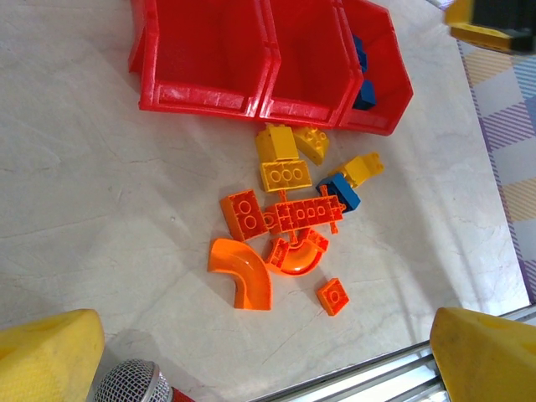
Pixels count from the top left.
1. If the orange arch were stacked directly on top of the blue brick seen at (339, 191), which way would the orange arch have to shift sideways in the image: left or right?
right
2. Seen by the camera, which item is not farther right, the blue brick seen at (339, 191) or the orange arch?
the orange arch
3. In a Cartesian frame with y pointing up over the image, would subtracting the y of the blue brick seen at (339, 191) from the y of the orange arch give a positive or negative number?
negative
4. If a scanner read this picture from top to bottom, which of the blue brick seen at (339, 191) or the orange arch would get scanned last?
the orange arch
